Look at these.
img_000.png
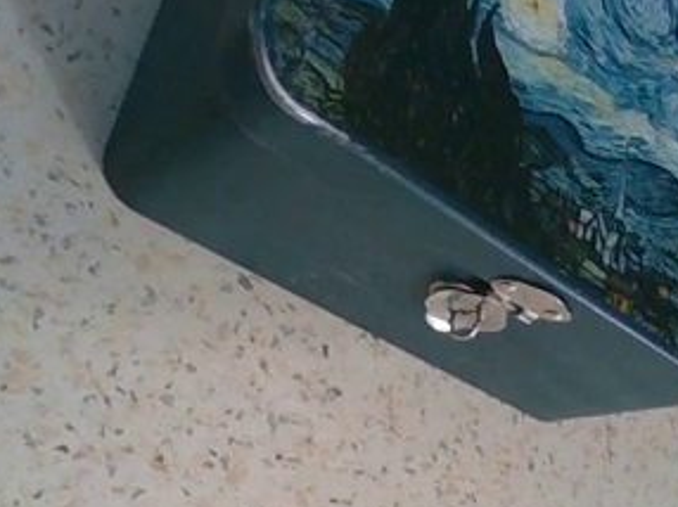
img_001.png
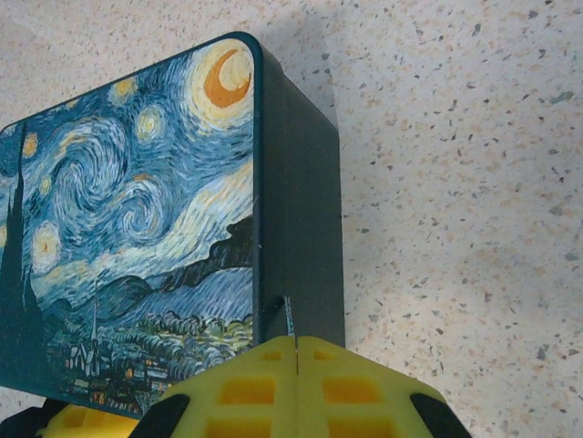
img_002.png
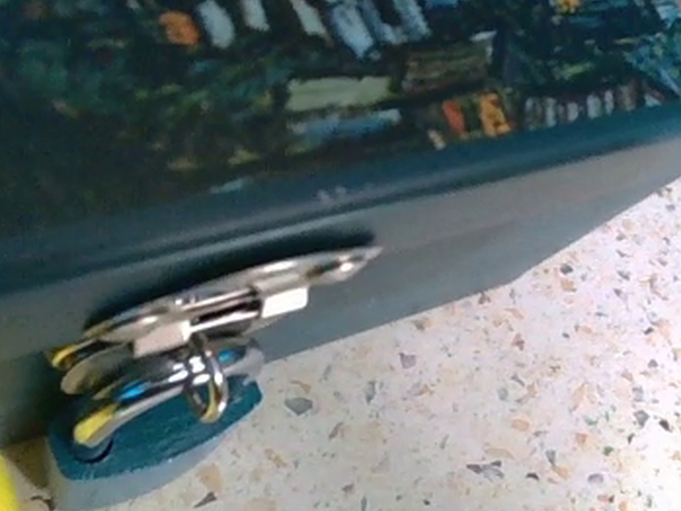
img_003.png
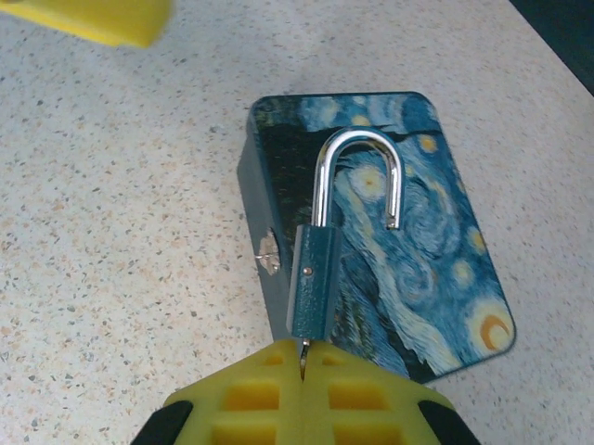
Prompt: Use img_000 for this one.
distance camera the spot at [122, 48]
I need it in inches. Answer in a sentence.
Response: The spot at [122, 48] sits 9.3 in from the camera.

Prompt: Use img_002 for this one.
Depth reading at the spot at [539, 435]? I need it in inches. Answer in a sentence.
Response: Relative to the camera, the spot at [539, 435] sits at a depth of 5.4 in.

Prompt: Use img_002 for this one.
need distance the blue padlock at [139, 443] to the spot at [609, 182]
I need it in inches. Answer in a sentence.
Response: The direct distance between the blue padlock at [139, 443] and the spot at [609, 182] works out to 2.4 in.

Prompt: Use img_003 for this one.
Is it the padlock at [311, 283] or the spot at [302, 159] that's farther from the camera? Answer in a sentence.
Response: Between the padlock at [311, 283] and the spot at [302, 159], the more distant from the lens is the spot at [302, 159].

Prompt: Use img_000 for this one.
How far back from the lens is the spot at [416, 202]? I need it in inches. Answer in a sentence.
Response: Relative to the camera, the spot at [416, 202] sits at a depth of 7.3 in.

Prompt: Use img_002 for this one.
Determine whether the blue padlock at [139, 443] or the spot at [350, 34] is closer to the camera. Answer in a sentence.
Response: Looking at the blue padlock at [139, 443] and the spot at [350, 34], the camera sits closer to the spot at [350, 34].

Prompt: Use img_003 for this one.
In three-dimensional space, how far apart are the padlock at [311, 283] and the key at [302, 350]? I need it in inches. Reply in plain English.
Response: Straight-line distance, the padlock at [311, 283] to the key at [302, 350]: 0.7 in.

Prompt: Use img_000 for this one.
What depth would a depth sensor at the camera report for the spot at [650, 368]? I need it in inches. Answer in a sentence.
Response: The spot at [650, 368] lies at roughly 9.1 in from the camera.

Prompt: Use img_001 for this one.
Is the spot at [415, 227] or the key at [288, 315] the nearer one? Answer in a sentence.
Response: Of the spot at [415, 227] and the key at [288, 315], the lower depth value goes to the key at [288, 315].

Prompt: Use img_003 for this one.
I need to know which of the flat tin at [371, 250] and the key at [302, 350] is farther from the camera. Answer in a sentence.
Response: Between the key at [302, 350] and the flat tin at [371, 250], the one that lies farther from the camera is the flat tin.

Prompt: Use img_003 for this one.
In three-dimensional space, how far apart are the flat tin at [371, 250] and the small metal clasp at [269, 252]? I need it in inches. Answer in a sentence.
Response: The distance separating the flat tin at [371, 250] and the small metal clasp at [269, 252] is roughly 2.2 in.

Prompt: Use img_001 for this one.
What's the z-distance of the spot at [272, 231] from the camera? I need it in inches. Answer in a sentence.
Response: The spot at [272, 231] lies at roughly 4.5 in from the camera.

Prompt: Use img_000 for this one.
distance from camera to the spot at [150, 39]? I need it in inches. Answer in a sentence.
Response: Seen from the camera, the spot at [150, 39] lies at a depth of 9.3 in.

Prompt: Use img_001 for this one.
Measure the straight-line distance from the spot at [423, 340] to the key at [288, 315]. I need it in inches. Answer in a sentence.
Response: Measured in 3D, the distance from the spot at [423, 340] to the key at [288, 315] is 2.6 in.

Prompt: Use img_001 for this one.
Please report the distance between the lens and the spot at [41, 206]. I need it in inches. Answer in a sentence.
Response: The camera's distance to the spot at [41, 206] comes out to 6.6 in.

